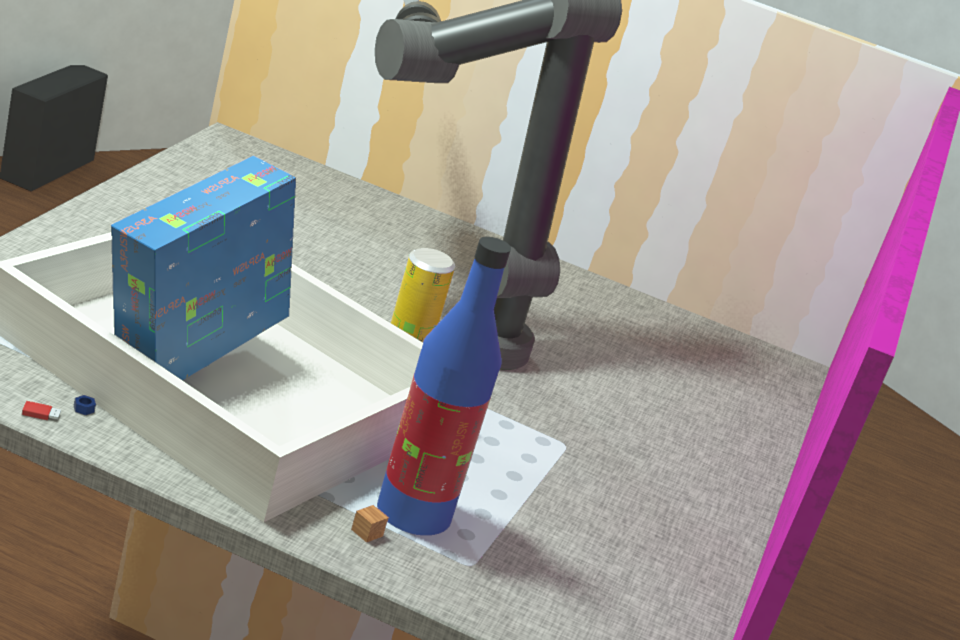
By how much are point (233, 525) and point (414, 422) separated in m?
0.193

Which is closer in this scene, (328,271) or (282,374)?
(282,374)

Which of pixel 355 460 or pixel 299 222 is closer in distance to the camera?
pixel 355 460

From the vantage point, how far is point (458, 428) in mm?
1491

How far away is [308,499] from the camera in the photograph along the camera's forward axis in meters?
1.548

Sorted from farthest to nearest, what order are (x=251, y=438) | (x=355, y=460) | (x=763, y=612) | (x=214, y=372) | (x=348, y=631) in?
(x=348, y=631) → (x=214, y=372) → (x=355, y=460) → (x=251, y=438) → (x=763, y=612)

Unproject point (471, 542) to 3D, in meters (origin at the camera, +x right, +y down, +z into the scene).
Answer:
(-0.008, 0.217, 1.558)

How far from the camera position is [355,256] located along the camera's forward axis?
2041mm

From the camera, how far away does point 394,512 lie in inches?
60.69

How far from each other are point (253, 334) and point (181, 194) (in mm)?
187

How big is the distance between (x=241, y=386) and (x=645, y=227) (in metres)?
0.685

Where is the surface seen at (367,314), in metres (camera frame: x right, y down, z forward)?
(-0.123, -0.006, 1.750)

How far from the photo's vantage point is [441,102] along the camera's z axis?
2.177 meters

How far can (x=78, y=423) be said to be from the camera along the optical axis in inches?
61.33

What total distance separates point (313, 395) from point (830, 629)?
1.876 m

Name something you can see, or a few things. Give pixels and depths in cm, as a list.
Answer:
- plug (40, 411): 154.6 cm
- bottle (446, 404): 147.7 cm

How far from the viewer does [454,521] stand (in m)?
1.582

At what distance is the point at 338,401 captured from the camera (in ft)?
5.628
